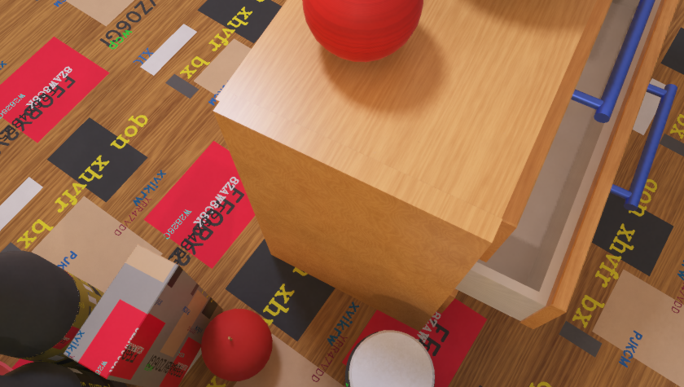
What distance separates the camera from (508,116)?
1.102 feet

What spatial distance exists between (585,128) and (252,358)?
0.396 meters

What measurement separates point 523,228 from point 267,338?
265 millimetres

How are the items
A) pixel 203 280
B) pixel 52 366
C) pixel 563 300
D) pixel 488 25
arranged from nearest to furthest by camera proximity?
pixel 488 25 → pixel 563 300 → pixel 52 366 → pixel 203 280

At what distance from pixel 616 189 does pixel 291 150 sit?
1.012 feet

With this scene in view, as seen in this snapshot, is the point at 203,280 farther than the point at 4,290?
Yes

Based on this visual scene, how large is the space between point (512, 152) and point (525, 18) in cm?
10.3

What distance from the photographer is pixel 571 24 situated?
14.31 inches

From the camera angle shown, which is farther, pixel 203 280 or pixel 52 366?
pixel 203 280

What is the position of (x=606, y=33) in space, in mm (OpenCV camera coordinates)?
(286, -173, 595)

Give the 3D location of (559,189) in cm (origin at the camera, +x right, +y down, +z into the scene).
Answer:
(20.7, -0.4, 52.3)

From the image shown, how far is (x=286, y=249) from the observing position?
0.559 metres

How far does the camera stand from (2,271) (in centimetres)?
37.6

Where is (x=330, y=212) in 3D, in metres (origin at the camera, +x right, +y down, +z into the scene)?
(-0.009, 0.013, 0.392)

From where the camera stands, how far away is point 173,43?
73.0 centimetres

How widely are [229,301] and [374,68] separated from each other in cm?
34.6

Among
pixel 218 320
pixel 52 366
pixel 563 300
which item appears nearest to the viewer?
pixel 563 300

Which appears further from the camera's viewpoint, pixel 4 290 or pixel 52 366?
pixel 52 366

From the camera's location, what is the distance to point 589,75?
0.574 metres

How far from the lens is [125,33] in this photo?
737mm

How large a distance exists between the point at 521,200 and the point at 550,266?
0.123 meters

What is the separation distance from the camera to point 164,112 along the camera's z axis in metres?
0.689

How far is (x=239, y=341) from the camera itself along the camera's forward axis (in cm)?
51.6
